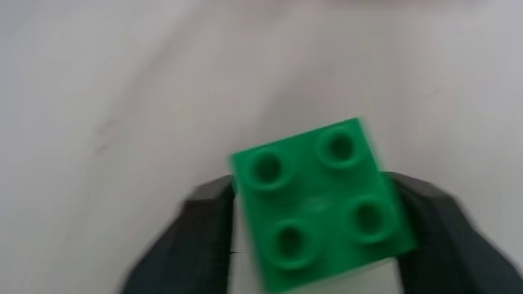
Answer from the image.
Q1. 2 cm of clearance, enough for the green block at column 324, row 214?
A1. No.

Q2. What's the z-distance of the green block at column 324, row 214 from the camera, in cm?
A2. ~8.8 cm.

